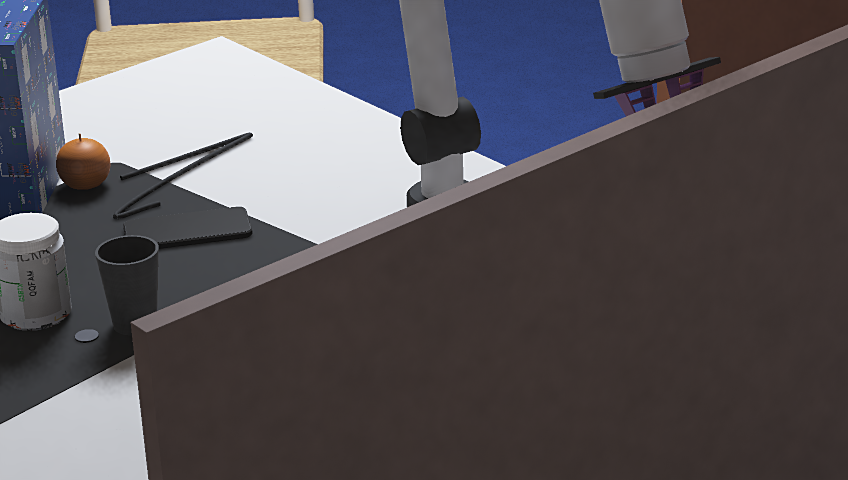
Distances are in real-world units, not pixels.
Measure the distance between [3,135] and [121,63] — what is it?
1482 millimetres

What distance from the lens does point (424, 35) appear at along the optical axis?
2.387 m

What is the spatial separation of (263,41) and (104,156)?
1459mm

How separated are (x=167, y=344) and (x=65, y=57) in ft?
12.285

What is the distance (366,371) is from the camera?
5.451 ft

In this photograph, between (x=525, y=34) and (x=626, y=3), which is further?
(x=525, y=34)

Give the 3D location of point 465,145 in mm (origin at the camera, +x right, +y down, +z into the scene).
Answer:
(46, -105, 2430)

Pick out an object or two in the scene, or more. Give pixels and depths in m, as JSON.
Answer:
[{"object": "cup", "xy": [129, 278], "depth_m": 2.237}]

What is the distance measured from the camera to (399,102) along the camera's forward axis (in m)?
4.867

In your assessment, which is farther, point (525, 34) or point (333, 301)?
point (525, 34)

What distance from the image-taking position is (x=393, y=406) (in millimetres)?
1695

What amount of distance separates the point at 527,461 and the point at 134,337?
1.435 feet

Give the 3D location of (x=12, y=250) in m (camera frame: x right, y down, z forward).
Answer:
(-0.424, 0.011, 2.247)

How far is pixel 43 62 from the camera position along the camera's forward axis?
254.0 cm

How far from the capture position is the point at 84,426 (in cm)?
212.5

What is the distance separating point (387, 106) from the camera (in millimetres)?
4850

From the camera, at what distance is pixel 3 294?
7.469ft

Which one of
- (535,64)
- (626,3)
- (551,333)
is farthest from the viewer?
(535,64)
